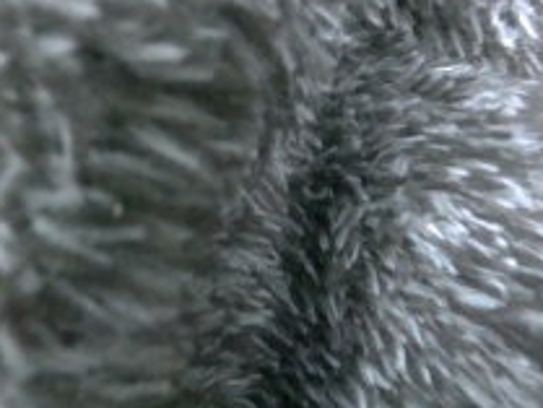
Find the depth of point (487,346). Point (487,346) sits about 0.06 m away.
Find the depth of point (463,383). 0.06 m.
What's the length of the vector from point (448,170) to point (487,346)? Best guess: 0.02 m.
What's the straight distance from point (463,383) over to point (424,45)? That's roughly 0.04 m.
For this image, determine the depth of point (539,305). About 0.06 m from the camera.
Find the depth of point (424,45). 0.07 m from the camera.
